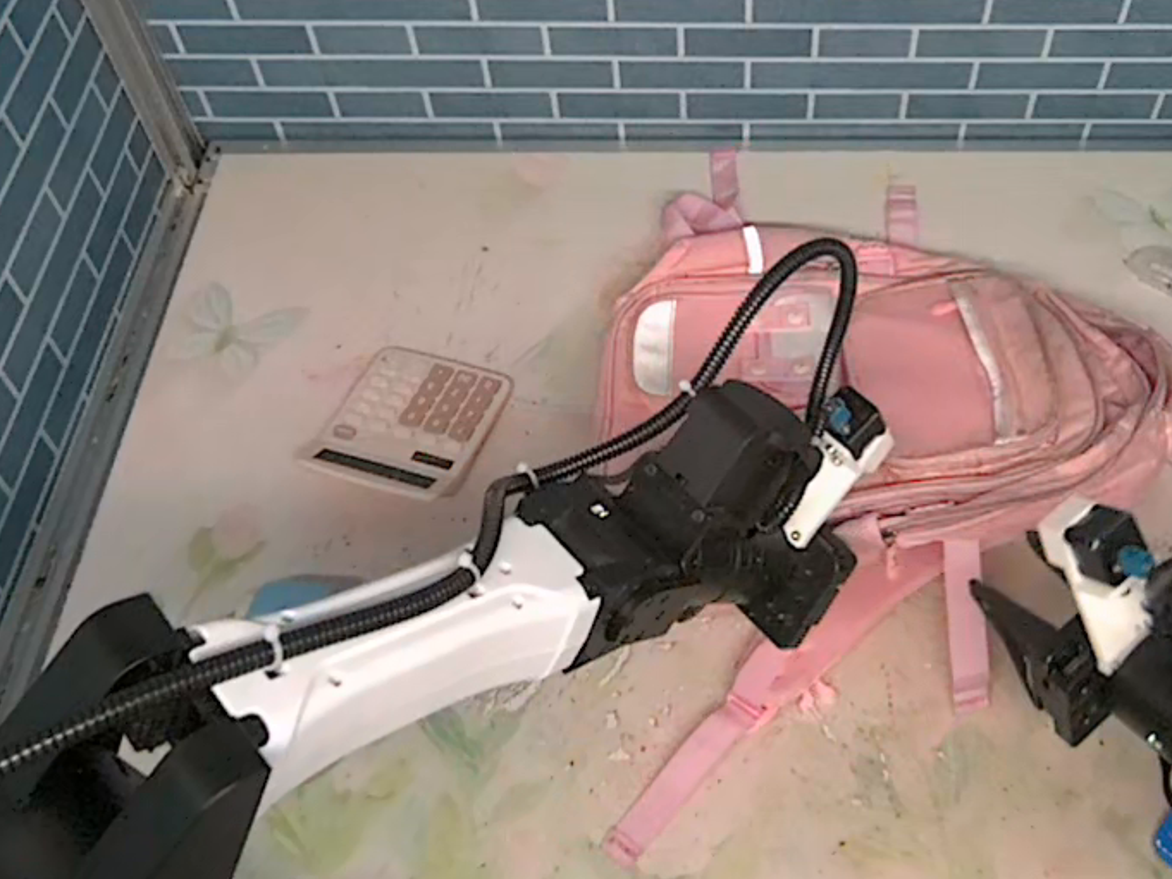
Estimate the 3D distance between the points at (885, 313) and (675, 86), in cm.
34.2
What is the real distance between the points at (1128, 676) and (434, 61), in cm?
82.2
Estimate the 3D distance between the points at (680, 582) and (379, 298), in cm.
57.5
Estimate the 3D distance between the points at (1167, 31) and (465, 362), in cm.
70.3
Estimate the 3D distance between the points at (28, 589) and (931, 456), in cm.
71.1
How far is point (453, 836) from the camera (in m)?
0.836
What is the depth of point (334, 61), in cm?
119.6
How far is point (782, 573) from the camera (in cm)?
73.9
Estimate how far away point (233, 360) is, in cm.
107.8
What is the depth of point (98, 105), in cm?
113.5
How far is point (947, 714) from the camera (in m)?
0.889
